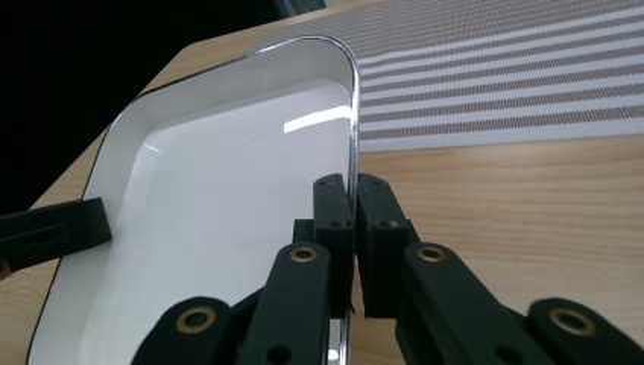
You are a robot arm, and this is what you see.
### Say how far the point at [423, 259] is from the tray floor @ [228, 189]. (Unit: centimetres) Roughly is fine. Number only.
11

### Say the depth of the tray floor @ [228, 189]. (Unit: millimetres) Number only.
156

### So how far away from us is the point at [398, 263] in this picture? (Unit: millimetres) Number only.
75

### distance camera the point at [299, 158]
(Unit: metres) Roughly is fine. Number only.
0.14

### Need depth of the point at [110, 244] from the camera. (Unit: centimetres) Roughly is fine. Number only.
17

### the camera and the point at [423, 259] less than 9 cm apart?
Yes.

